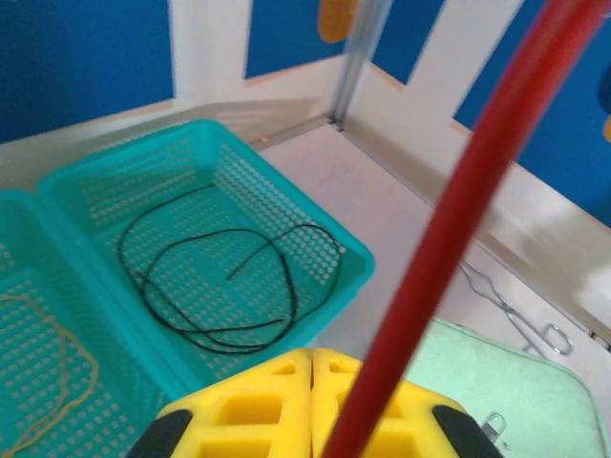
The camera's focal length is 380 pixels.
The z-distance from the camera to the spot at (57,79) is 42 centimetres.
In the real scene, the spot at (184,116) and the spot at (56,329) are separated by 35 centimetres, point to point.
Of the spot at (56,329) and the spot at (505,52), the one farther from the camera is the spot at (505,52).
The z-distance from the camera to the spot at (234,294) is 51 centimetres.
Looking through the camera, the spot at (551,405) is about 41 centimetres away.
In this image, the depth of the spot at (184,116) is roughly 59 centimetres.
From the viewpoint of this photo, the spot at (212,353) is 46 centimetres away.
